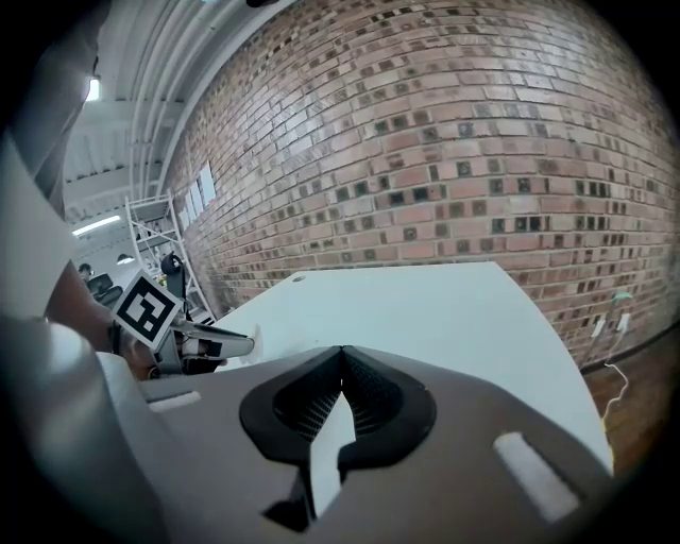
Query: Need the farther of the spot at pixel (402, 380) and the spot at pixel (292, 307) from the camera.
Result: spot at pixel (292, 307)
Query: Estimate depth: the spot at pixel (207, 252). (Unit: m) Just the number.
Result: 1.273
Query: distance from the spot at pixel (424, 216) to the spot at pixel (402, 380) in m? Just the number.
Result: 0.518
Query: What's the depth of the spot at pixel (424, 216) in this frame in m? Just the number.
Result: 0.466
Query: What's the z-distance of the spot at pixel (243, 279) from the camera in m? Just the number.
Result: 1.090
